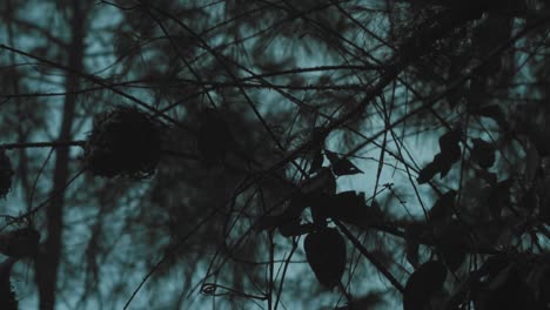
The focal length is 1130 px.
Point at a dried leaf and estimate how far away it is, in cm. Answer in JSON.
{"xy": [326, 255], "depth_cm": 125.8}
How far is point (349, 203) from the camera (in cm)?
126.5
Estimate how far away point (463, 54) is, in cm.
159.6
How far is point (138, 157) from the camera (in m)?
1.368
